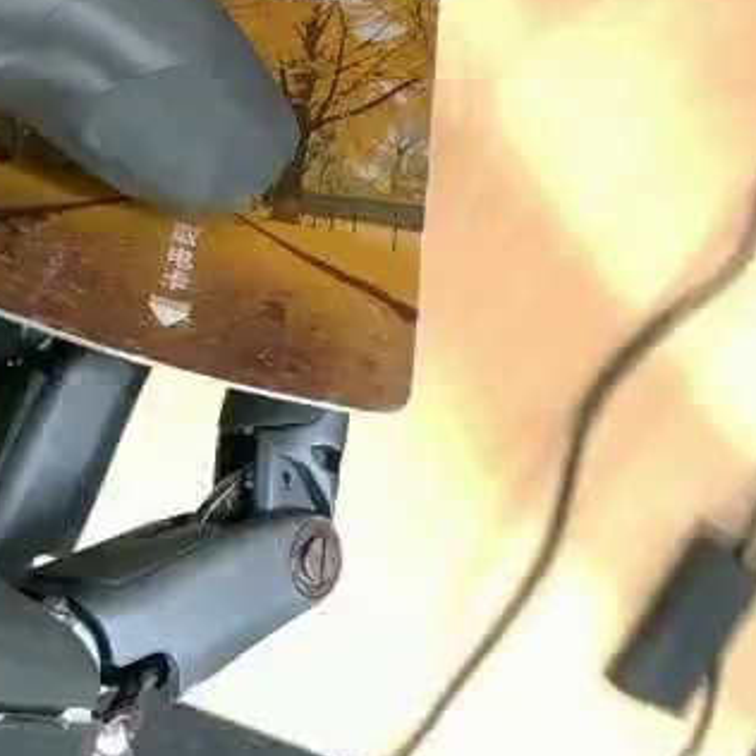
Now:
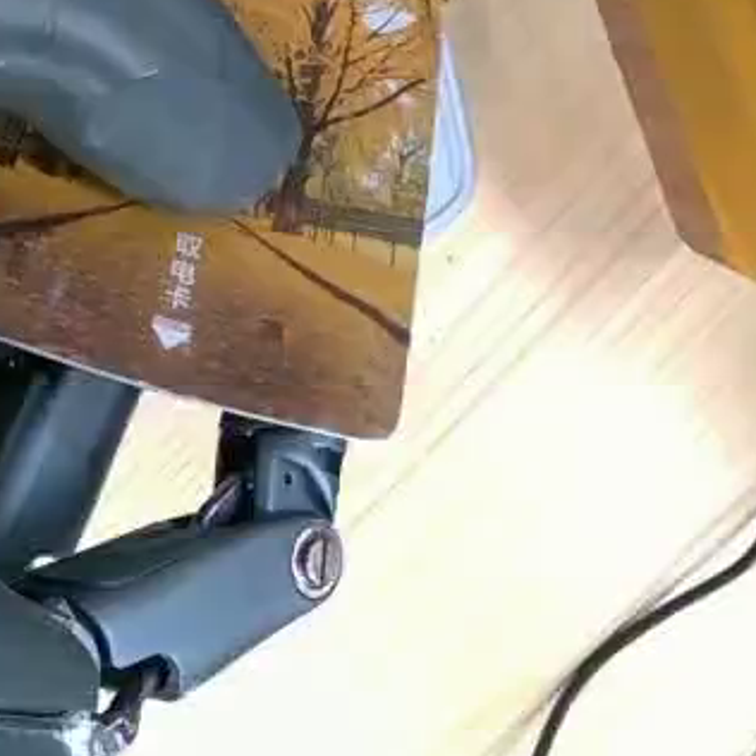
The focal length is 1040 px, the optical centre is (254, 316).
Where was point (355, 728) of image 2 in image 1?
[397, 461]
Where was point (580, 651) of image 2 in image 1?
[585, 378]
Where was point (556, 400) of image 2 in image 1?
[537, 118]
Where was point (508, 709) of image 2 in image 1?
[528, 441]
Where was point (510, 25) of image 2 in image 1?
out of view
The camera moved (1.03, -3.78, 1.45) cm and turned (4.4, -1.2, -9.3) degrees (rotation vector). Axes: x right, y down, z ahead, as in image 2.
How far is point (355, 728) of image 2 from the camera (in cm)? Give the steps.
In image 1: (397, 461)
Lens distortion: small
With the camera's turn undone = (397, 461) rotated by (-4.4, 1.2, 9.3) degrees = (389, 567)
Shift in y = 567 - 728 = -161 px
Pixels from centre = 567 - 316 = 251 px
Depth = (focal length × move down - pixels from centre × move ahead) / shift = (1040 × (-3.78) - 251 × 1.45) / (-161) = (-3931.2 - 363.95) / (-161) = -4295.15 / (-161) = 26.7 cm
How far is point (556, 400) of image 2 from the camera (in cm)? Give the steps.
In image 1: (537, 118)
Lens distortion: small
With the camera's turn undone = (537, 118) rotated by (-4.4, 1.2, 9.3) degrees = (579, 248)
Shift in y = 248 - 400 = -152 px
Pixels from centre = 248 - 316 = -68 px
Depth = (focal length × move down - pixels from centre × move ahead) / shift = (1040 × (-3.78) - (-68) × 1.45) / (-152) = (-3931.2 - (-98.6)) / (-152) = -3832.6 / (-152) = 25.2 cm
